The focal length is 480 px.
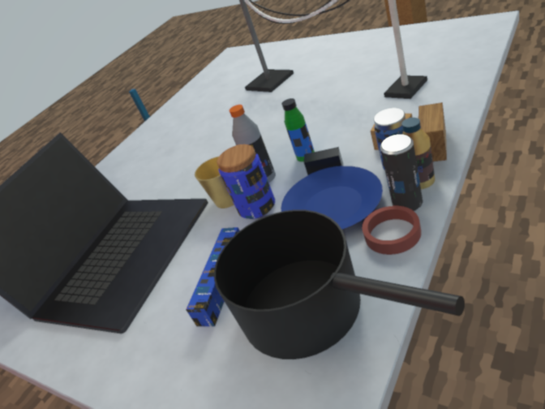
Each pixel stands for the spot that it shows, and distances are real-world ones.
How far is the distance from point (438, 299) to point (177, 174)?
83.4 cm

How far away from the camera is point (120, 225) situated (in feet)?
3.589

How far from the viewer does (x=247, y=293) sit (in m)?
0.805

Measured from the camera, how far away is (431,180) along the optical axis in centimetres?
88.3

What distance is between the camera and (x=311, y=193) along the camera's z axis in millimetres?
971

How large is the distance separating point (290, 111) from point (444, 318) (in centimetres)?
106.9

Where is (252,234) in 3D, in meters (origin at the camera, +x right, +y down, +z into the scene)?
(-0.033, 0.049, 0.784)

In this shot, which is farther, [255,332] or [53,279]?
[53,279]

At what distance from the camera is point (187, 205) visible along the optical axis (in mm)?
1069

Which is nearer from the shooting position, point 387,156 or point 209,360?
point 209,360

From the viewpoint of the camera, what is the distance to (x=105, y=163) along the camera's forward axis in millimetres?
1405

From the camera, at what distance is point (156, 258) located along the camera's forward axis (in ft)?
3.134

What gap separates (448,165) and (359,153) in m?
0.192

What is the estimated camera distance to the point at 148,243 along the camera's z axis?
1.006 metres

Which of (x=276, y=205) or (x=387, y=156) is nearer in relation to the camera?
(x=387, y=156)

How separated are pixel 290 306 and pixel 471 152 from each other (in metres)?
0.544

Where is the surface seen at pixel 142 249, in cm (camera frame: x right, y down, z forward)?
(-27.0, 9.3, 99.4)
